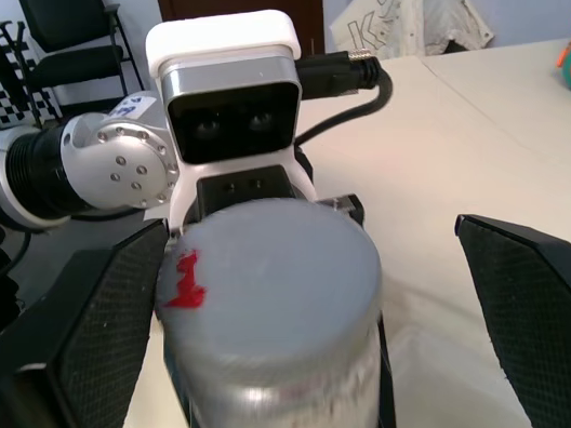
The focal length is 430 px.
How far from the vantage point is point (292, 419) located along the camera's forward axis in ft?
0.27

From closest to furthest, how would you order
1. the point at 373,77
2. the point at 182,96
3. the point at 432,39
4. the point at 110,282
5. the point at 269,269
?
the point at 110,282 → the point at 269,269 → the point at 182,96 → the point at 373,77 → the point at 432,39

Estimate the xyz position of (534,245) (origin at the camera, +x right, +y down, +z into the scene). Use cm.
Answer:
(4.4, 0.6, 7.6)

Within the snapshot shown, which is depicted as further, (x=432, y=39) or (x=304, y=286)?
(x=432, y=39)

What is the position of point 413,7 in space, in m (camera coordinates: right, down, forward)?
(0.379, -0.611, 1.246)

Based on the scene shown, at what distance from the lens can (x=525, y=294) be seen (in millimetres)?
77

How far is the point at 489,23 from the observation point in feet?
3.61

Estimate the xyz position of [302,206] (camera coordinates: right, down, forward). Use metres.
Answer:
(0.005, -0.002, 0.114)

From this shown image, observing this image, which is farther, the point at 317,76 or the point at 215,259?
the point at 317,76

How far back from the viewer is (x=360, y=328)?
86 mm

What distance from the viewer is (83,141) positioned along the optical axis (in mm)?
240

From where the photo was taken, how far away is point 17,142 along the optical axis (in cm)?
25.9

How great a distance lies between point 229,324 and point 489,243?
0.06 meters

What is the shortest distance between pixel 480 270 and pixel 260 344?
50mm

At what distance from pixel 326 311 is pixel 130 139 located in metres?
0.19

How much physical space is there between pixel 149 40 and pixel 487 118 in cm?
49.1

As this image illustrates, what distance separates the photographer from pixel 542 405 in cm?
7.2

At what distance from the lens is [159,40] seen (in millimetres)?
130

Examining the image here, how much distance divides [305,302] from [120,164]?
0.622 feet

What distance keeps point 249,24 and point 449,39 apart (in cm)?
113.6

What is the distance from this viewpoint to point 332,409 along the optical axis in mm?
88

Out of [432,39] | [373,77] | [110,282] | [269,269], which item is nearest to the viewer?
[110,282]

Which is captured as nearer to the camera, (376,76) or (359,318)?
(359,318)
